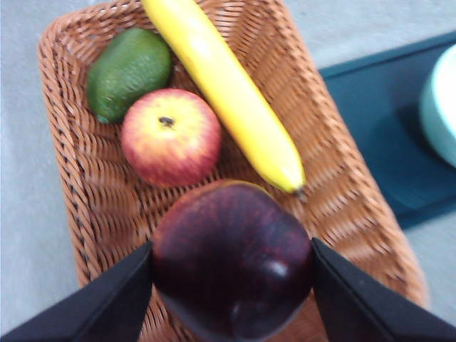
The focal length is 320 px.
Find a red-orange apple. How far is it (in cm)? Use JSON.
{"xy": [172, 135], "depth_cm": 21.1}
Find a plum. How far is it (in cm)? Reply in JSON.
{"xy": [232, 264], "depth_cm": 9.8}
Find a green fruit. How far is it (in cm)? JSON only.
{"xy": [128, 72], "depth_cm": 24.3}
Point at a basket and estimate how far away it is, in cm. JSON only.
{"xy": [356, 206], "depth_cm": 22.2}
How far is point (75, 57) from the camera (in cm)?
26.2
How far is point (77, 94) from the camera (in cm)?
25.1
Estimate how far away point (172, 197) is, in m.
0.27
